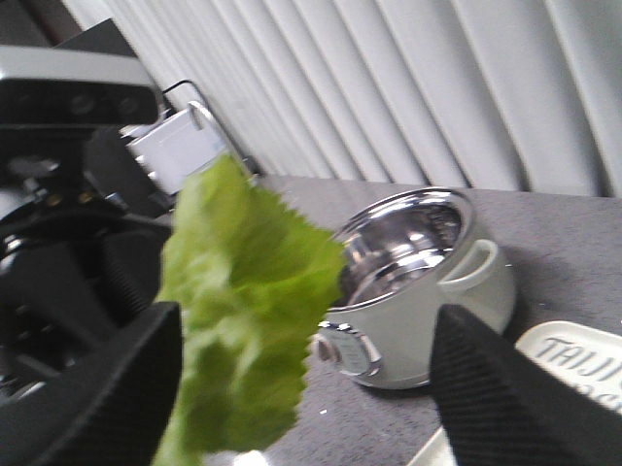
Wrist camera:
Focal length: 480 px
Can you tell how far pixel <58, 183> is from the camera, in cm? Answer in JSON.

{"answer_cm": 20.8}

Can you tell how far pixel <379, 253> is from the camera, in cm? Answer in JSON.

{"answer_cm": 66.5}

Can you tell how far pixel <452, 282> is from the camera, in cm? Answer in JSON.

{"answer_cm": 46.0}

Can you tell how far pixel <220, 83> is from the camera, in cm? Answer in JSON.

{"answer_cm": 155.5}

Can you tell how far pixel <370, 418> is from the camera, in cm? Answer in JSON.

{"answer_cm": 54.0}

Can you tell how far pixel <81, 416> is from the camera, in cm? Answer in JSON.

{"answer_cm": 7.0}

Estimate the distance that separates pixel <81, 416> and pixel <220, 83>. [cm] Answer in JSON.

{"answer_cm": 157.7}

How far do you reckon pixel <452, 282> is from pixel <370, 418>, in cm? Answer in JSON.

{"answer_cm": 19.4}

